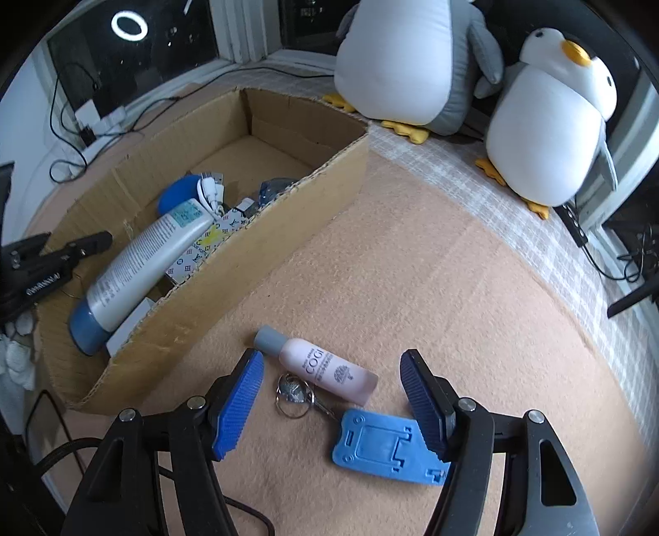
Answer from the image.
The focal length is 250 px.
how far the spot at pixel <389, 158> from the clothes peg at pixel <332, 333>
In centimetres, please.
Not in view.
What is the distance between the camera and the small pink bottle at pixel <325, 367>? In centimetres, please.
12.8
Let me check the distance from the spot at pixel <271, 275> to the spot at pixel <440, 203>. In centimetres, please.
15.5
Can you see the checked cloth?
Yes.
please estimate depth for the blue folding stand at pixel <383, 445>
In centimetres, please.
11.7
